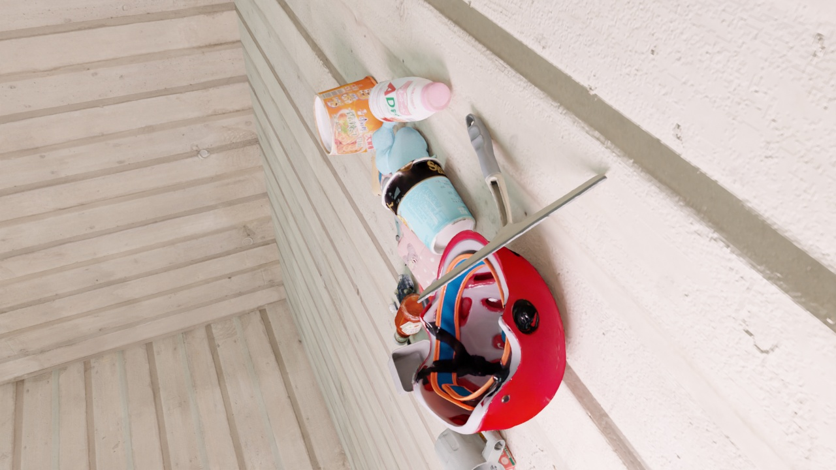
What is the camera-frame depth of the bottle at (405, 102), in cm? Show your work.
Edges: (368, 99), (451, 99)
Physical span across the line of sight ≈ 12.6 cm
Span in the image = 451 − 368 = 83 px
Focal length ≈ 600 px
Distance from the camera = focal length × physical span / span in the image = 600 × 12.6 / 83 = 91.1 cm
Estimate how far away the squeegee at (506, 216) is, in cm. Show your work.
Edges: (417, 301), (605, 174)
Physical span across the line of sight ≈ 27.1 cm
Span in the image = √((605 − 417)² + (301 − 174)²) = 227 px
Distance from the camera = focal length × physical span / span in the image = 600 × 27.1 / 227 = 71.6 cm
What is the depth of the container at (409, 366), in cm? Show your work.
Edges: (423, 339), (400, 393)
Physical span across the line of sight ≈ 12.3 cm
Span in the image = √((423 − 400)² + (393 − 339)²) = 59 px
Distance from the camera = focal length × physical span / span in the image = 600 × 12.3 / 59 = 125.1 cm
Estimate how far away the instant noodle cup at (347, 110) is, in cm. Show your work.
Edges: (367, 76), (366, 152)
Physical span across the line of sight ≈ 14.8 cm
Span in the image = √((367 − 366)² + (152 − 76)²) = 76 px
Distance from the camera = focal length × physical span / span in the image = 600 × 14.8 / 76 = 116.8 cm
